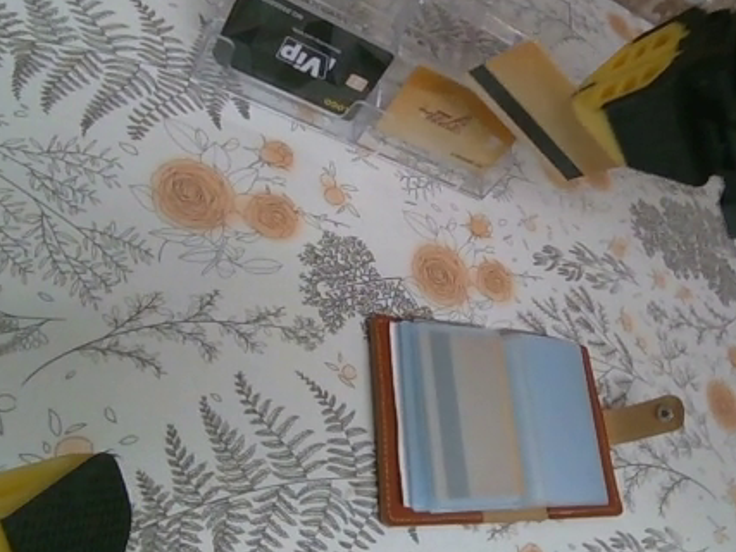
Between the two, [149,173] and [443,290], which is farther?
[443,290]

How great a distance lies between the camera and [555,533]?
36.1 cm

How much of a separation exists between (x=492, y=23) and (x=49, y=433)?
444mm

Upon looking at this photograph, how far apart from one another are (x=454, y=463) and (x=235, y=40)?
0.25 meters

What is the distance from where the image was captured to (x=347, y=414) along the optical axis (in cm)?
33.0

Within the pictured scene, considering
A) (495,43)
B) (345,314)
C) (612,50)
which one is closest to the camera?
(345,314)

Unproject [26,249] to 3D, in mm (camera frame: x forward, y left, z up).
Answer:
(290, 139, 11)

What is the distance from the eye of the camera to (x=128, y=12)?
36.3 cm

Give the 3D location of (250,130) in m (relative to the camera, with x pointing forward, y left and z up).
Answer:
(0.372, 0.064, 0.080)

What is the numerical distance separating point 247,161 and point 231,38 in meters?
0.07

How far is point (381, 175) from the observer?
407 millimetres

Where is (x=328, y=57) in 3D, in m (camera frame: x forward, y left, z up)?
(0.375, 0.022, 0.123)

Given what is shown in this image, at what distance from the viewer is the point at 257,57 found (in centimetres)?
37.3

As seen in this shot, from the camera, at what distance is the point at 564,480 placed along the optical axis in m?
0.36

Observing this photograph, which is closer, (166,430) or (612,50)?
(166,430)

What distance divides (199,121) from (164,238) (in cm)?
7.3

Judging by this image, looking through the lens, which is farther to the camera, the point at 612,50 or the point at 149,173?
the point at 612,50

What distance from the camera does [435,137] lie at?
42.2 centimetres

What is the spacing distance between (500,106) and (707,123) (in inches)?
4.32

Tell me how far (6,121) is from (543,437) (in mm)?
306

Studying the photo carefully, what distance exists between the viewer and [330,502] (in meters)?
0.31

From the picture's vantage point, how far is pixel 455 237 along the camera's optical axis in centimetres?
41.7

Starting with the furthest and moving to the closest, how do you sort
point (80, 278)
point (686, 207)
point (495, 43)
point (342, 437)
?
point (686, 207) > point (495, 43) > point (342, 437) > point (80, 278)
